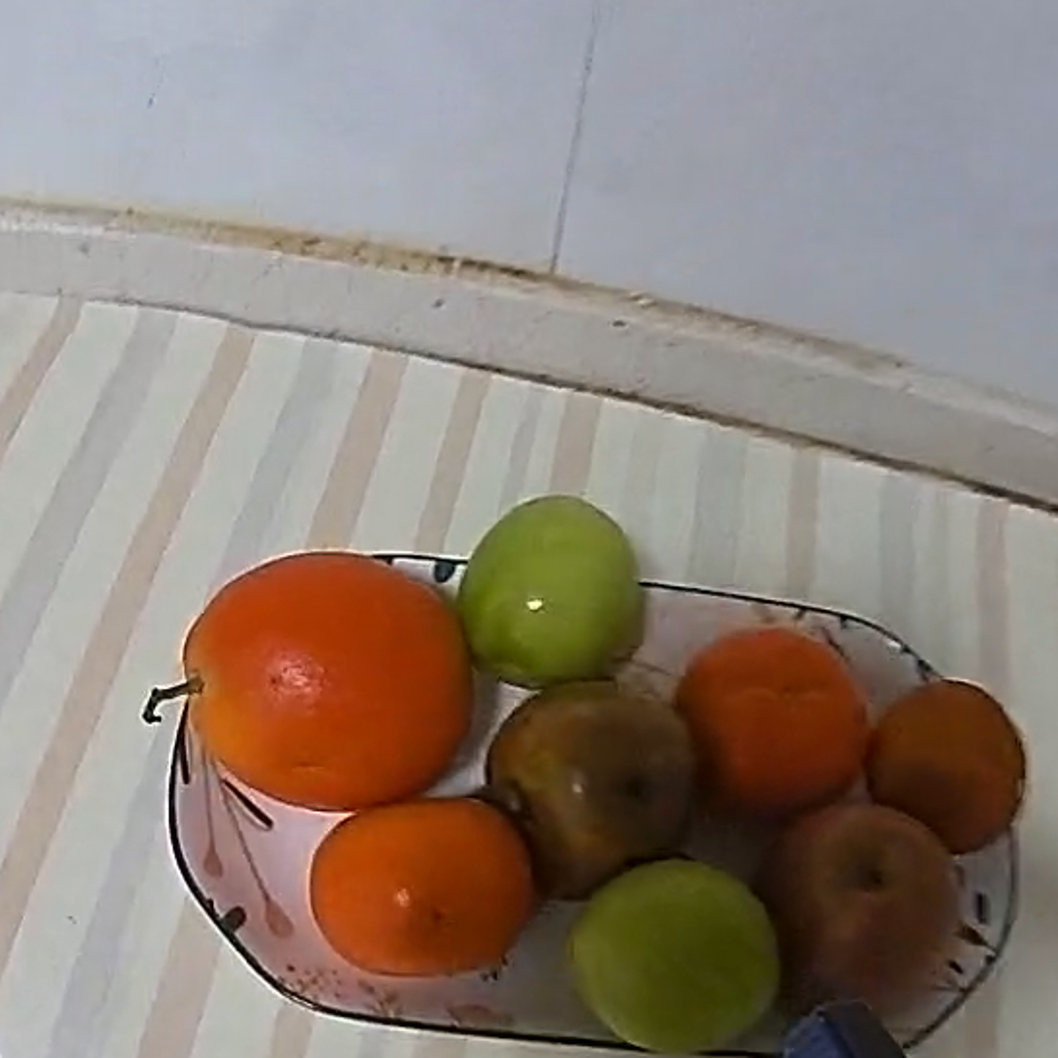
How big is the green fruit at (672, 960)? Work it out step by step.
Physical size ≈ 5.2 cm
Endpoints: (672, 860), (672, 1053)
Size in the image = 1053 - 860 = 193 px
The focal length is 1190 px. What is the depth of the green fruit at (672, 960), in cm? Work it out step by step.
Depth = focal length * physical size / size in the image = 1190 * 5.2 / 193 = 32.1 cm
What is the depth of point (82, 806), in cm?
38.5
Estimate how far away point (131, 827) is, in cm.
38.1
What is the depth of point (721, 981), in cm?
30.0
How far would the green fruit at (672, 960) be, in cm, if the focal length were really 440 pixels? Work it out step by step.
Depth = focal length * physical size / size in the image = 440 * 5.2 / 193 = 11.9 cm
